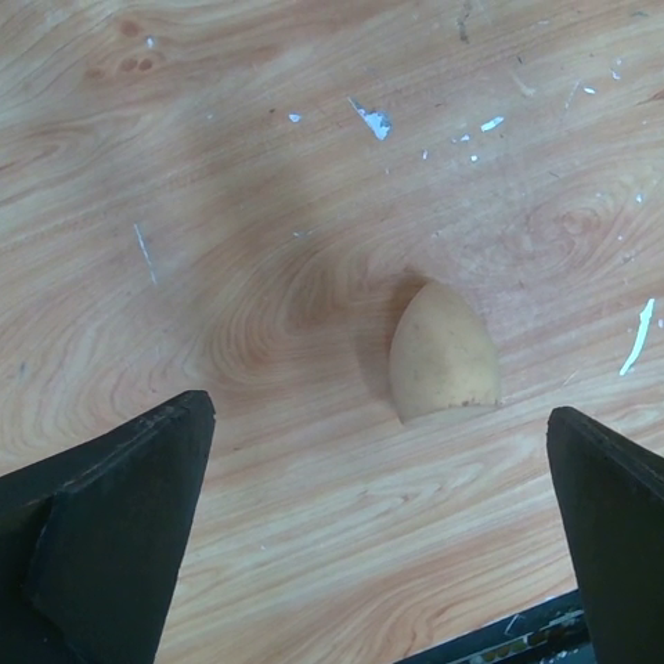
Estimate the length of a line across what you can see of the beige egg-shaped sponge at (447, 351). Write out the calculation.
Real span ≈ 3.8 cm
Edge pixels: (387, 355), (495, 348)
Span in pixels = √((495 − 387)² + (355 − 348)²) = 108 px
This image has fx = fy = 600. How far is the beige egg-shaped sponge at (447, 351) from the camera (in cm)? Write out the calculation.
Distance from the camera = focal length × real span ÷ span in pixels = 600 × 3.8 ÷ 108 = 21.1 cm
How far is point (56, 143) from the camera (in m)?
0.197
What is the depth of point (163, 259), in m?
0.212
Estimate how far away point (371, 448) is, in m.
0.244
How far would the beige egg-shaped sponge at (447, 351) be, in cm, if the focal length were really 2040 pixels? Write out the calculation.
Distance from the camera = focal length × real span ÷ span in pixels = 2040 × 3.8 ÷ 108 = 71.8 cm
